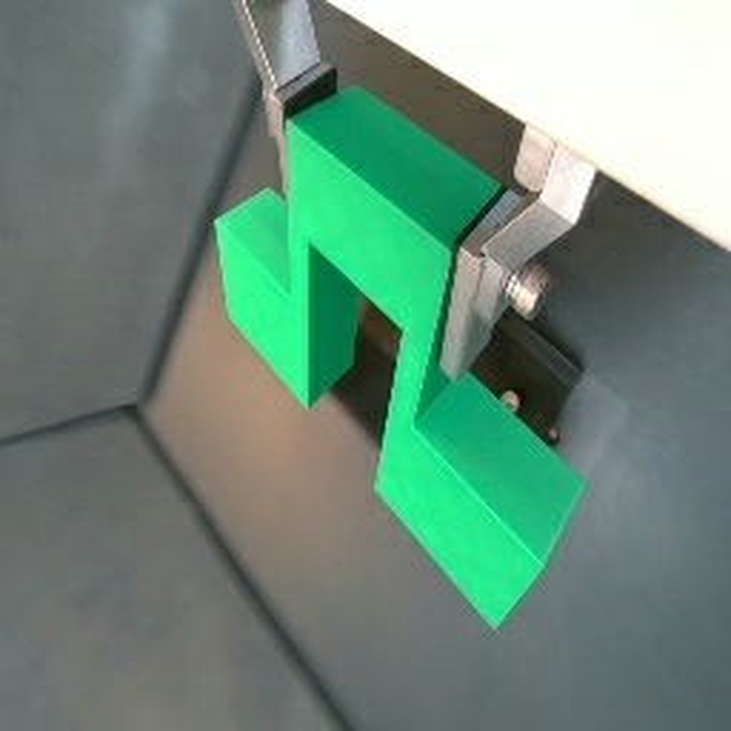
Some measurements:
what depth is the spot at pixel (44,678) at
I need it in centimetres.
About 30.4 cm.

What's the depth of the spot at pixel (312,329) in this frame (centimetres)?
Somewhere near 17.7 cm.

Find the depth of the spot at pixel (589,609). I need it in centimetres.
Depth: 23.5 cm.

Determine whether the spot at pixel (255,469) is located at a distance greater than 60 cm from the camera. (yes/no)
No

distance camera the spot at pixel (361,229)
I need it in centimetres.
Roughly 13.1 cm.

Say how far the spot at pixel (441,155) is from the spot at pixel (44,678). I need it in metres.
Best guess: 0.362 m.

